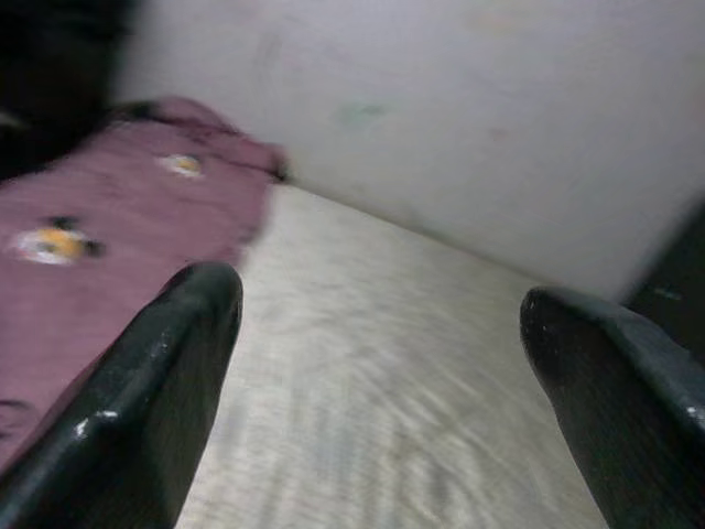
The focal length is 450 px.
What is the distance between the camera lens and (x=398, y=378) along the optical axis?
764 millimetres

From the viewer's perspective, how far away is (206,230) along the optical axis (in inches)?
35.05

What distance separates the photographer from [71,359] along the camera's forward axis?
51.5cm

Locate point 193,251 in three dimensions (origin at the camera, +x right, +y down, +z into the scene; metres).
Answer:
(-0.295, -0.019, 0.816)

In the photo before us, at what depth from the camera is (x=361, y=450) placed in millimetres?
599

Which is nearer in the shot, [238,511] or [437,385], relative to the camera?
[238,511]

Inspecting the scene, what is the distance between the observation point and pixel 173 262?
76.1 cm

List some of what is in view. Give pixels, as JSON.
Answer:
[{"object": "wall", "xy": [463, 122]}]

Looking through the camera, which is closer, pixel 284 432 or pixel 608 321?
pixel 608 321

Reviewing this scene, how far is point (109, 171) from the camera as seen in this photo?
93.0 cm

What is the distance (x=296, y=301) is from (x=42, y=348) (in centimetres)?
41.6

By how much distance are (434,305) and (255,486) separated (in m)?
0.646

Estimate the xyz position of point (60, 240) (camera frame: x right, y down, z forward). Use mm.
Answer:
(-464, -34, 703)

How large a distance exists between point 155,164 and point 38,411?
702mm

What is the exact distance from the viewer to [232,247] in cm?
88.3

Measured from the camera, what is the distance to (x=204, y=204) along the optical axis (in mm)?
974

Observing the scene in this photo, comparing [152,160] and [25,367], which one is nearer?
[25,367]

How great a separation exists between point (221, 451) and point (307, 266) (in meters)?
0.507
